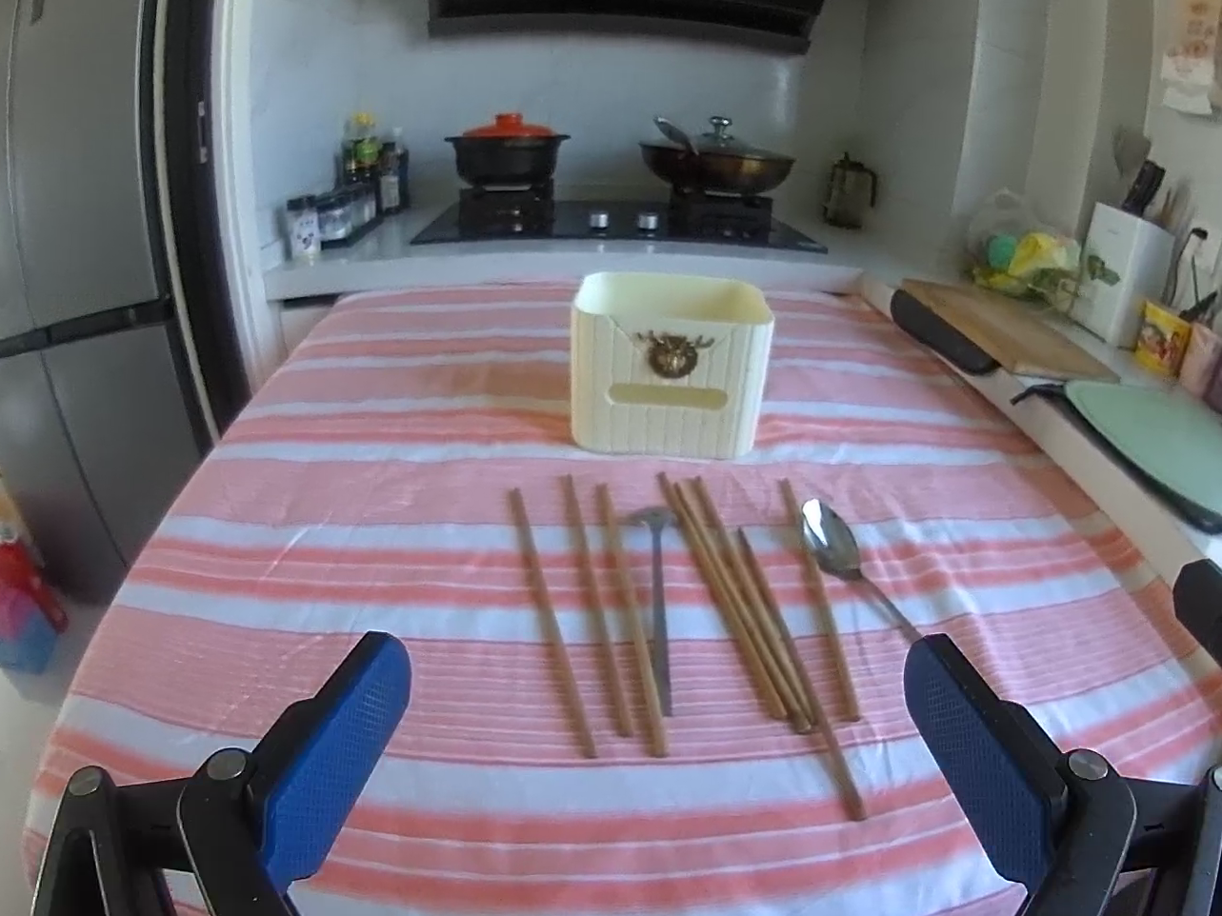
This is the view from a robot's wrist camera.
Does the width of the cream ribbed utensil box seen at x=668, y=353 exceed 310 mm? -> no
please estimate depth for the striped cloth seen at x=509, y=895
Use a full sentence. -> The striped cloth seen at x=509, y=895 sits 202 mm from the camera.
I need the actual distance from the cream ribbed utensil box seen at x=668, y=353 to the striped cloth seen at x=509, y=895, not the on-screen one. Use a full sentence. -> Taking depth into account, the cream ribbed utensil box seen at x=668, y=353 and the striped cloth seen at x=509, y=895 are 378 mm apart.
